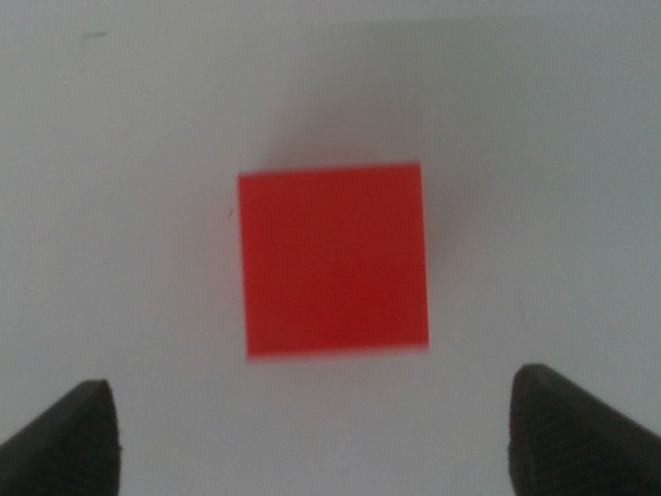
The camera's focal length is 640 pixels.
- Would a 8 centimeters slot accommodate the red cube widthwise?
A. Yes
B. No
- A
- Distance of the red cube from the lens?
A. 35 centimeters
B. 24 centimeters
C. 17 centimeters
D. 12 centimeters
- C
